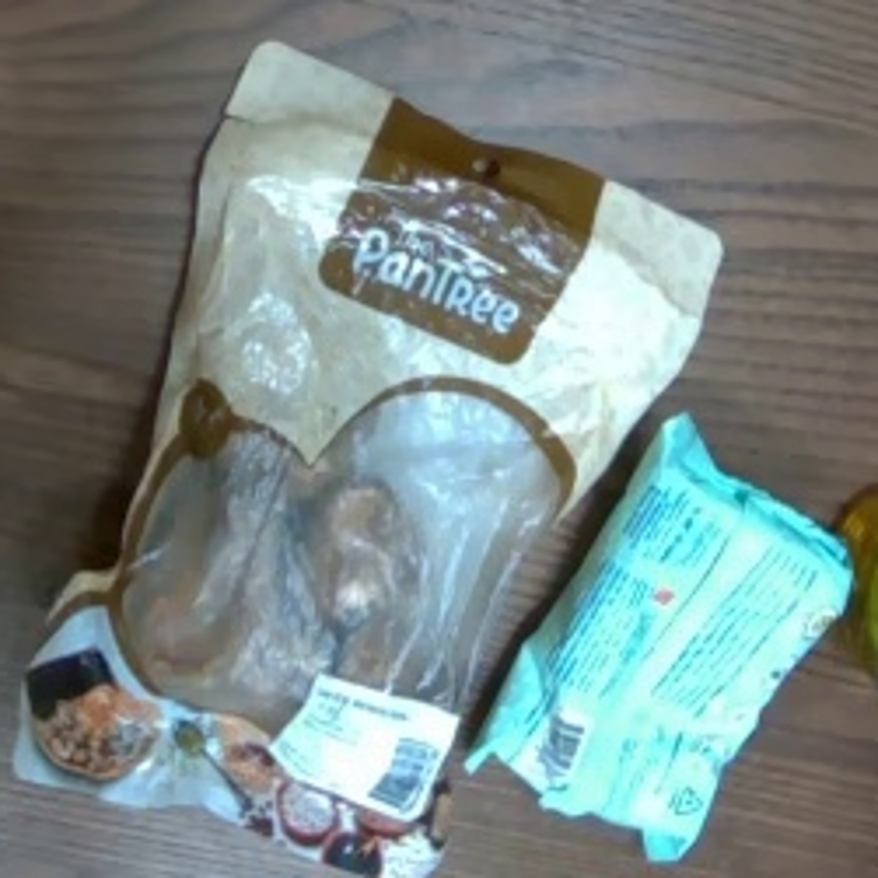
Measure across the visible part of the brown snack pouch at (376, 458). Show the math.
Actual size: about 21.4 cm
Edges: (249, 827), (485, 146)
Size in pixels = sqrt((485 - 249)^2 + (827 - 146)^2) = 721 px
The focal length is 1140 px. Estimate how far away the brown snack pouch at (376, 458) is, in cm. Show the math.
Depth = focal length * actual size / size in pixels = 1140 * 21.4 / 721 = 33.8 cm
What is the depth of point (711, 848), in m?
0.38
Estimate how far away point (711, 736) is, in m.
0.35
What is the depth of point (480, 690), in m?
0.37
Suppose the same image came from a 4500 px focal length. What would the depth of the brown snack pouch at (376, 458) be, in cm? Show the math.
Depth = focal length * actual size / size in pixels = 4500 * 21.4 / 721 = 133.6 cm
